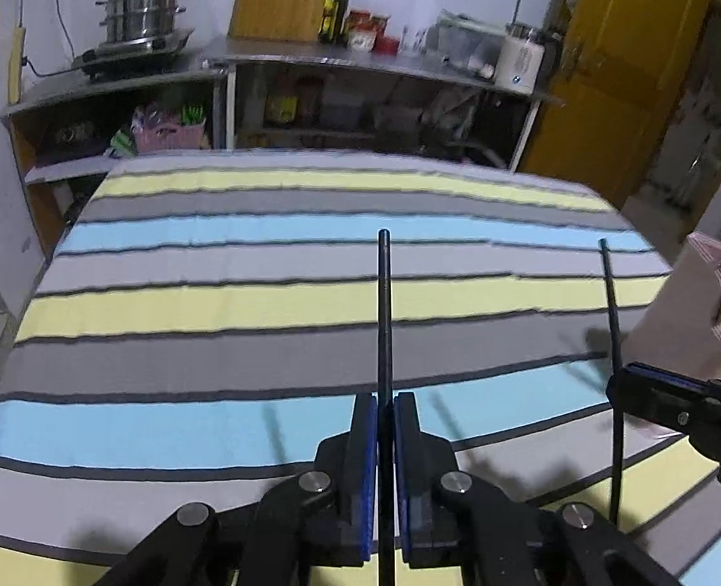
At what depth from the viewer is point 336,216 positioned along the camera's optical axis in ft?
1.29

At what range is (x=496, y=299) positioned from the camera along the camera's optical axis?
1.099ft

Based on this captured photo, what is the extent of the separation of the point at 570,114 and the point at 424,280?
1443mm

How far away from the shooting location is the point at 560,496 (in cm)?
20.4

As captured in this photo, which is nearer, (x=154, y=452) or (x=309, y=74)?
(x=154, y=452)

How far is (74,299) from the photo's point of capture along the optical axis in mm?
260

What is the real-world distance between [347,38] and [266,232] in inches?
47.94

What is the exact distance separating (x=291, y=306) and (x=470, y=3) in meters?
1.62

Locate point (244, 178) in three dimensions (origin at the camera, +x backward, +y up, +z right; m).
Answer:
(-0.428, 0.132, -0.136)

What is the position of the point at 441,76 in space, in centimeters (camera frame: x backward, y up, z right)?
(-104.8, 66.1, 23.5)

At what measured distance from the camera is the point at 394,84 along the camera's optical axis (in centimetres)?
136.7

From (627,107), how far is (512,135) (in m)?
0.66

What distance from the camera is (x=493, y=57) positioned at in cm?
119.9

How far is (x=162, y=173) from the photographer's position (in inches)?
16.54

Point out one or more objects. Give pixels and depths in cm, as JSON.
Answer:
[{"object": "steamer pot", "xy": [143, 12], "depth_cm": 80.1}]

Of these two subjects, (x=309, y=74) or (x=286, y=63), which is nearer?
(x=286, y=63)

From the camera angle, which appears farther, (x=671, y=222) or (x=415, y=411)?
(x=671, y=222)

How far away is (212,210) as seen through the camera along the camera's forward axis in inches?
14.75
